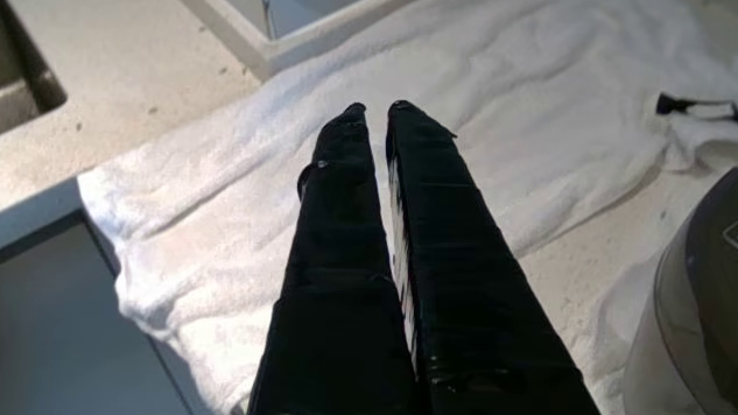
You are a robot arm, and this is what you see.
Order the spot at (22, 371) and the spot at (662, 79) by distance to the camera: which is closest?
Looks like the spot at (662, 79).
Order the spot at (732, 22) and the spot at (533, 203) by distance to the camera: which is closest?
Looks like the spot at (533, 203).
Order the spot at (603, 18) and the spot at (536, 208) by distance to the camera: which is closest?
Looks like the spot at (536, 208).
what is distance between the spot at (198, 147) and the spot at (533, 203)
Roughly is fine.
roughly 284 mm
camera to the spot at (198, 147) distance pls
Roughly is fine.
The spot at (198, 147) sits about 640 mm away.
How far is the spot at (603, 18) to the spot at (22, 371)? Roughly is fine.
Somewhere around 686 mm.
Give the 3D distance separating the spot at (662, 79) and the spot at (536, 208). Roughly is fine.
roughly 186 mm
